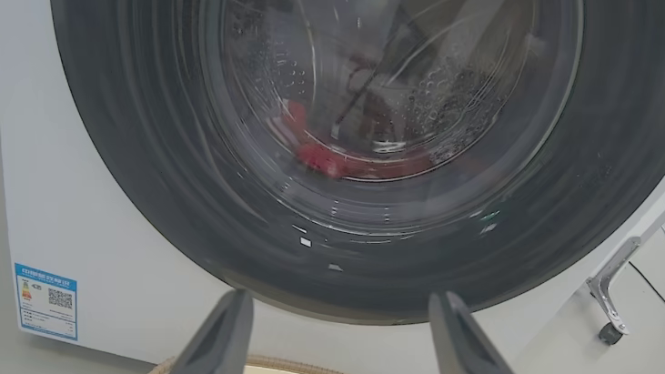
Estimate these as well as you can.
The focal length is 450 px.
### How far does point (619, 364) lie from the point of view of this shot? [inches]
Approximately 37 inches

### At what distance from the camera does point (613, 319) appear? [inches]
Approximately 39 inches

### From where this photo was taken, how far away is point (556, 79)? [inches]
Approximately 14 inches

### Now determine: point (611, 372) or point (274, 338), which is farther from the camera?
Point (611, 372)

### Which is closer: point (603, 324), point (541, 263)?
Point (541, 263)

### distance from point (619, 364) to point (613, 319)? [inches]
Approximately 4 inches

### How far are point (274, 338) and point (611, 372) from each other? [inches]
Approximately 33 inches

